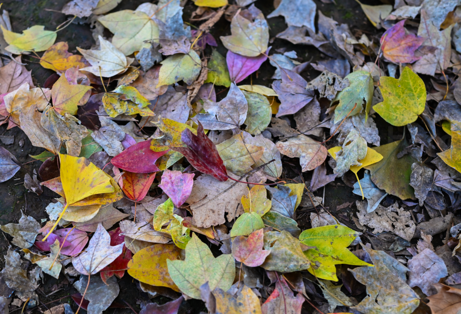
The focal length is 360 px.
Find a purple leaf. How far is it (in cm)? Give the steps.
Pixel: (291, 93)
Opposite edges: (291, 71), (292, 113)
Span in the image = √((292 - 291)² + (113 - 71)²) = 42 px
Real span ≈ 4.8 cm
Distance = focal length · real span / span in the image = 360 · 4.8 / 42 = 41.1 cm
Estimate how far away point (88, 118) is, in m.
0.374
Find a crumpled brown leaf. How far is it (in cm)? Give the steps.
Pixel: (215, 200)
Opposite edges: (192, 211), (246, 186)
Span in the image = √((246 - 192)² + (211 - 186)²) = 60 px
Real span ≈ 5.5 cm
Distance = focal length · real span / span in the image = 360 · 5.5 / 60 = 33.0 cm
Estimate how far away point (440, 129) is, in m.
0.397
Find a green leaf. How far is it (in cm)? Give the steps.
Pixel: (329, 249)
Opposite edges: (299, 236), (372, 265)
Span in the image = √((372 - 299)² + (265 - 236)²) = 79 px
Real span ≈ 6.9 cm
Distance = focal length · real span / span in the image = 360 · 6.9 / 79 = 31.4 cm
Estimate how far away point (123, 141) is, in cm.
36.4
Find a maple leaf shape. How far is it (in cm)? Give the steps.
Pixel: (202, 153)
Opposite edges: (183, 131), (225, 180)
Span in the image = √((225 - 183)² + (180 - 131)²) = 65 px
Real span ≈ 5.9 cm
Distance = focal length · real span / span in the image = 360 · 5.9 / 65 = 32.7 cm
